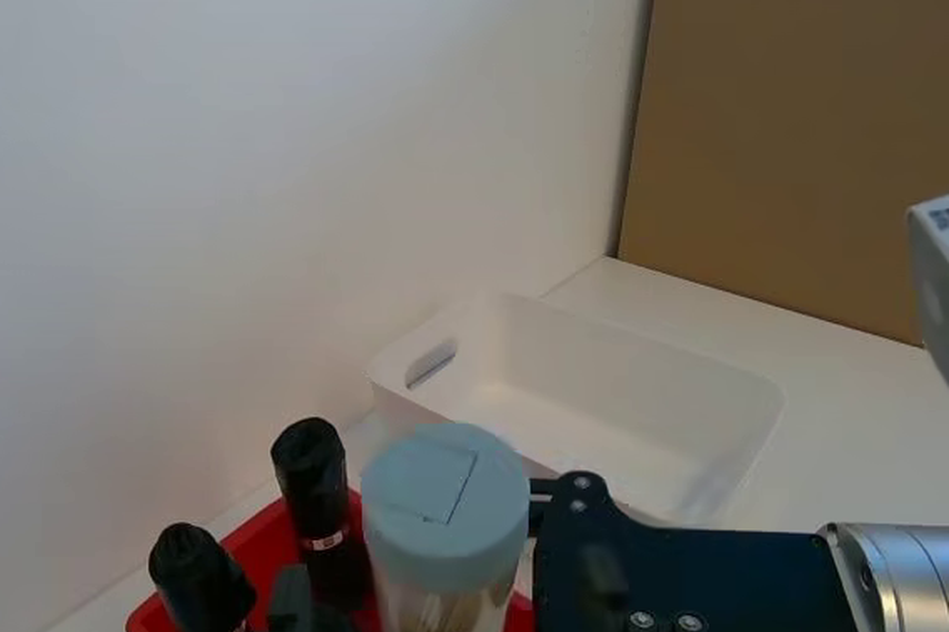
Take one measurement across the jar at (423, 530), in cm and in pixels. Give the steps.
Real size ≈ 4.6 cm
Opposite edges: (364, 516), (519, 554)
Apparent size = √((519 − 364)² + (554 − 516)²) = 160 px
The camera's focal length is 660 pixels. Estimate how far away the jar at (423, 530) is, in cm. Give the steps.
Depth = focal length × real size / apparent size = 660 × 4.6 / 160 = 19.0 cm
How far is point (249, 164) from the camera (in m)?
0.48
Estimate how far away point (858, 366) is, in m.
0.74
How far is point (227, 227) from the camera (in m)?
0.49
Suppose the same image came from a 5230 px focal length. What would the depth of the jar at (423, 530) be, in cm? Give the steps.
Depth = focal length × real size / apparent size = 5230 × 4.6 / 160 = 150.4 cm
